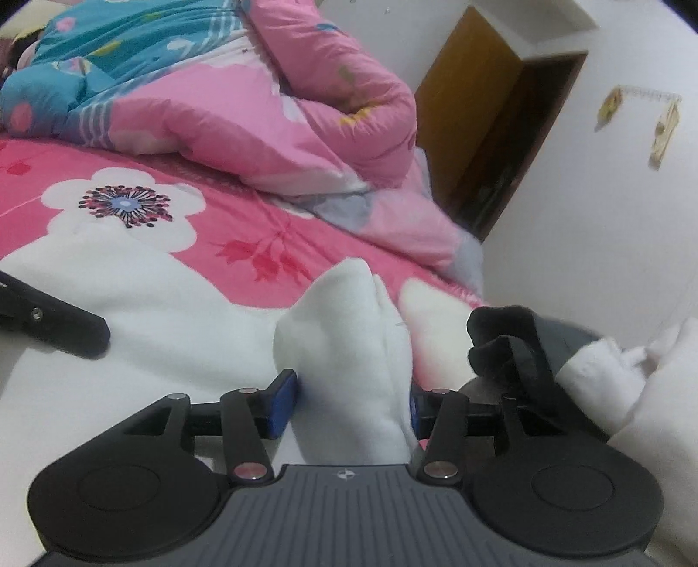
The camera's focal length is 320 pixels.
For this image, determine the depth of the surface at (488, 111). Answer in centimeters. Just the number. 203.5
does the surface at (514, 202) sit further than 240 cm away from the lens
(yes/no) no
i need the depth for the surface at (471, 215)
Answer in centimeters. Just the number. 218.8
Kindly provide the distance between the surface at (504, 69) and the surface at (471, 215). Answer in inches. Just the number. 49.9
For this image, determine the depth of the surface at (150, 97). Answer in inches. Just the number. 13.9
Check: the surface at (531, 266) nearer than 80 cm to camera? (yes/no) no
